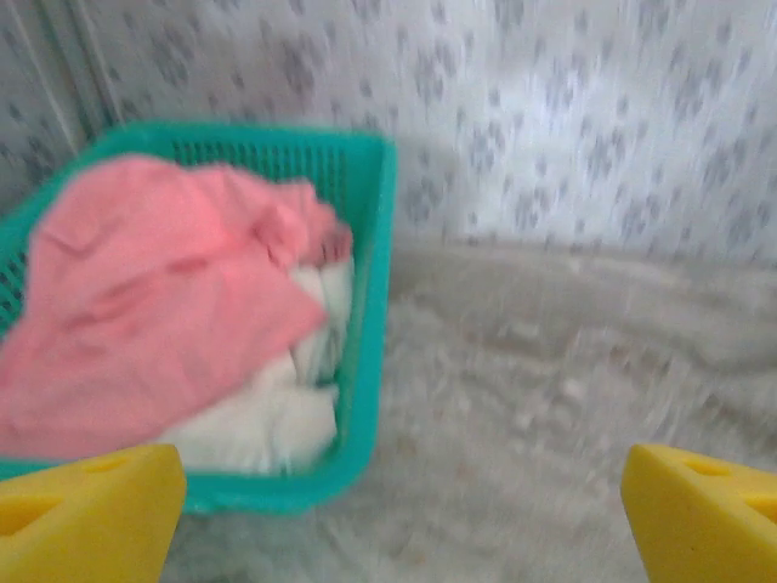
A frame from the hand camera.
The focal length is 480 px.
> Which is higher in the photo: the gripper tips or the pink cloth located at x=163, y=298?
The pink cloth located at x=163, y=298 is higher in the photo.
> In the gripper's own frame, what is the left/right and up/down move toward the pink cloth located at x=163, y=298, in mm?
Move the gripper 158 mm left and 68 mm down.
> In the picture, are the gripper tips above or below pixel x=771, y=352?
In the picture, the gripper tips are below pixel x=771, y=352.
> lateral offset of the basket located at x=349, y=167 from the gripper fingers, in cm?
It comes to 4.8 cm left.
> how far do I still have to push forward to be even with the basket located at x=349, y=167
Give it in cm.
The basket located at x=349, y=167: 38.2 cm.
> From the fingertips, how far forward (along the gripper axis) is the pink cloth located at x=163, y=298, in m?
About 0.213 m.
